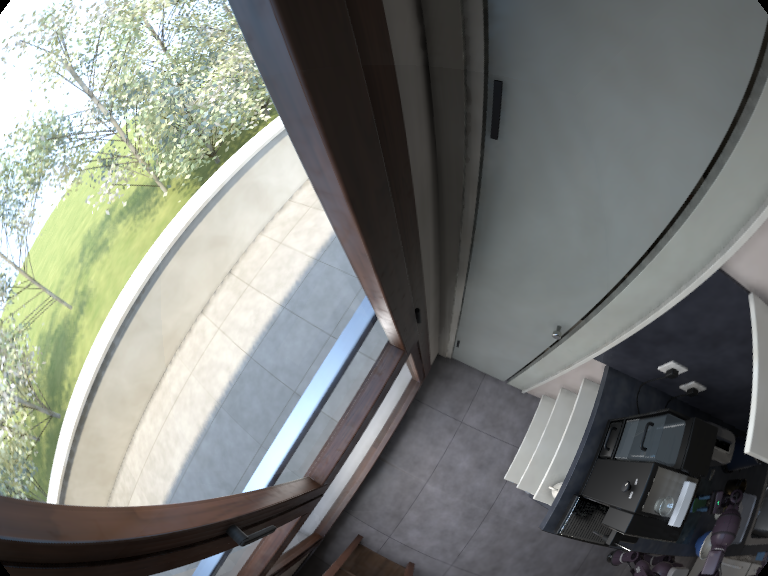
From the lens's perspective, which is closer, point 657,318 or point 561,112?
point 561,112

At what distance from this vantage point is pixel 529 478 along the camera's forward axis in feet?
3.37

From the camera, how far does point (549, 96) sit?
30.7 cm

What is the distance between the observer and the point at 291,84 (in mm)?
182

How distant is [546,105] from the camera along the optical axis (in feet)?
1.06

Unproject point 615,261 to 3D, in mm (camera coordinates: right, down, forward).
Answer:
(503, -58, 473)

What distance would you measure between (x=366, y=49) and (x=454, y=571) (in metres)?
2.25

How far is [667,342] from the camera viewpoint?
0.50m

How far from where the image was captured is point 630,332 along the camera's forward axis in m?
0.58

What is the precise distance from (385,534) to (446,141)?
200.3 cm

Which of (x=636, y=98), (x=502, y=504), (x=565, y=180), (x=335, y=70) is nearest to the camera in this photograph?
(x=335, y=70)

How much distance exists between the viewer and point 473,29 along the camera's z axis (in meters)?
0.27

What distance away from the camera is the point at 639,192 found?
0.33m

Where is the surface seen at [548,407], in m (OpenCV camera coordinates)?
(0.985, 0.716, 1.402)

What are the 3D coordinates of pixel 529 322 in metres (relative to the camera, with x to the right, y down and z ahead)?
(0.506, 0.120, 0.896)

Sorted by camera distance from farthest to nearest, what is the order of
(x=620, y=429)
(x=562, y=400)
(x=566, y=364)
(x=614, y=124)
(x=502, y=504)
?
1. (x=502, y=504)
2. (x=562, y=400)
3. (x=566, y=364)
4. (x=620, y=429)
5. (x=614, y=124)

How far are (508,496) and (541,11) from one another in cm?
205.5

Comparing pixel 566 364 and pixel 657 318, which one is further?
pixel 566 364

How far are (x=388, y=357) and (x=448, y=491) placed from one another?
4.104 ft

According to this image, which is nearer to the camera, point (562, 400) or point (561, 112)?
point (561, 112)

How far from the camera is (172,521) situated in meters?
0.21

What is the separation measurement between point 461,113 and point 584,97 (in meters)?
0.21

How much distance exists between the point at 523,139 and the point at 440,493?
1.81 metres
